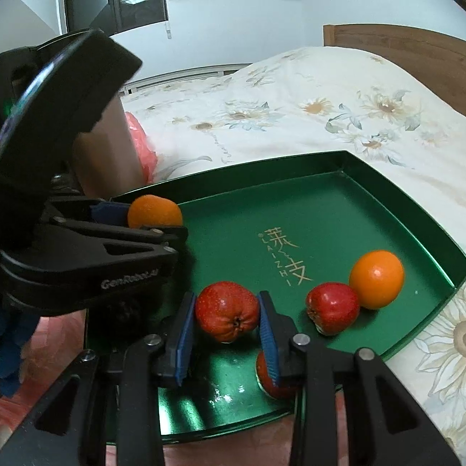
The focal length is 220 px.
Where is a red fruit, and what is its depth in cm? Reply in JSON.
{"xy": [225, 308], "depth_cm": 9.9}
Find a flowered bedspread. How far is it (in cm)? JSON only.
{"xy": [303, 101], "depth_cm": 46.4}
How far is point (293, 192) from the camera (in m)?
0.235
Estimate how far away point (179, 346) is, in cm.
7.6
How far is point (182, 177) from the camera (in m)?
0.221
